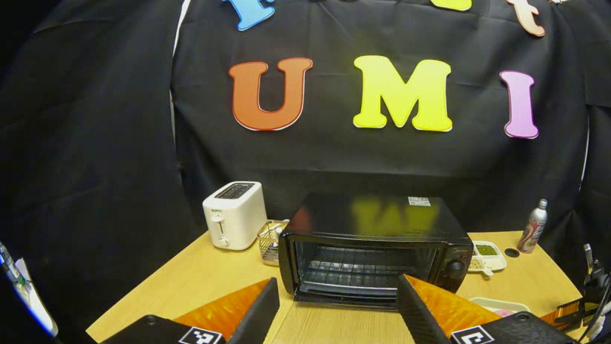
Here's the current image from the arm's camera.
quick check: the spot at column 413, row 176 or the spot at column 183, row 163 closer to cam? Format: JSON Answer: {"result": "spot at column 413, row 176"}
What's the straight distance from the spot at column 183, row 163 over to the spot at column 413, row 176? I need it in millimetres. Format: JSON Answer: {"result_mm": 922}
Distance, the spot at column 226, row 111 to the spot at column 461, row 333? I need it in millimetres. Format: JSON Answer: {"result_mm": 961}
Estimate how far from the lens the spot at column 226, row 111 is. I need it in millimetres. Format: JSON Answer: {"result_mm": 871}
